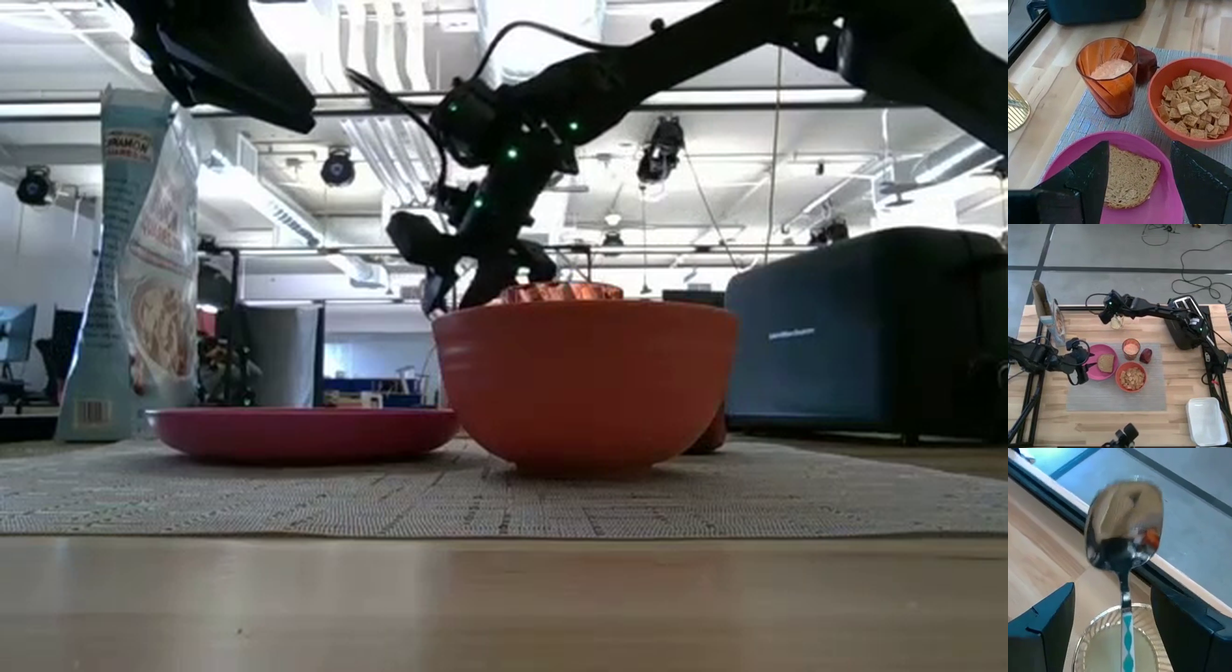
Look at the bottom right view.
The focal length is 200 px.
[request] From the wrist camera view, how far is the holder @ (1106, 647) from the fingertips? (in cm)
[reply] My estimate: 14.2 cm.
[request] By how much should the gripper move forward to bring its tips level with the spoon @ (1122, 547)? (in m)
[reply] Still 0.033 m.
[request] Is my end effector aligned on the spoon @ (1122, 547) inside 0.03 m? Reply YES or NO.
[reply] YES
